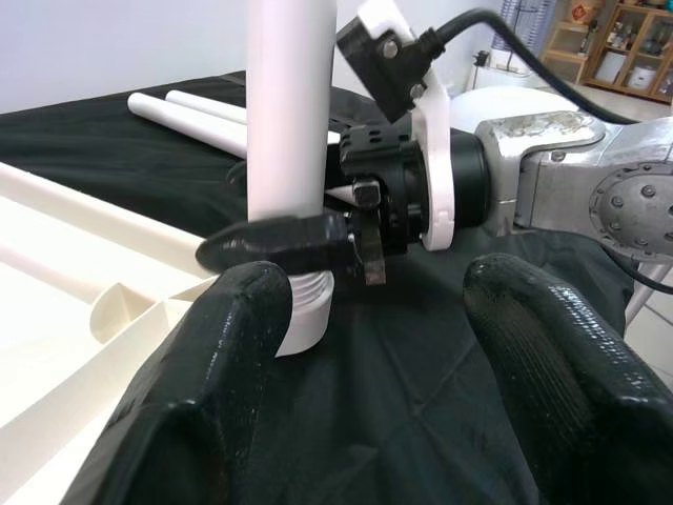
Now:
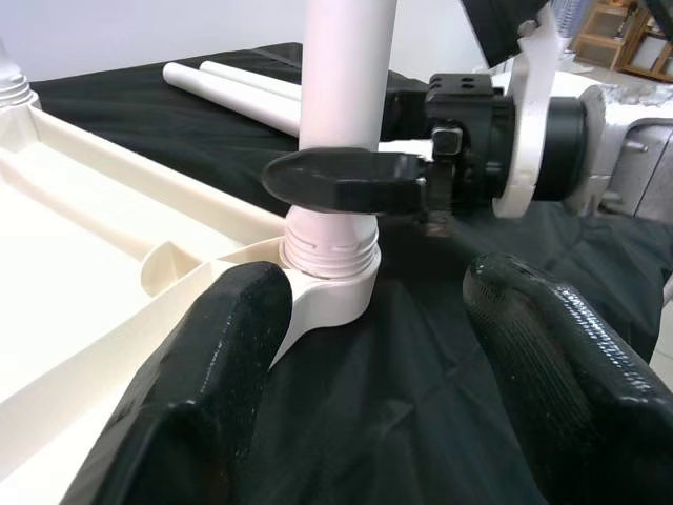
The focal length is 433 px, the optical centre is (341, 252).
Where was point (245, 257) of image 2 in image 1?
hidden
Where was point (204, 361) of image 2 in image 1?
on the gripper
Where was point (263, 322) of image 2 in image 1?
on the gripper
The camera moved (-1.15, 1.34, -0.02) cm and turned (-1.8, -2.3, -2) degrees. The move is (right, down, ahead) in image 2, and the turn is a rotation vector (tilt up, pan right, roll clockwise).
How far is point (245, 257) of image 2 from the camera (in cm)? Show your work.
In image 1: hidden, so can't triangulate
Estimated depth ~ 22.4 cm
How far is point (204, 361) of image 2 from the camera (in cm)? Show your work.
In image 1: it moves with the camera, so can't triangulate
Estimated depth ~ 6.1 cm
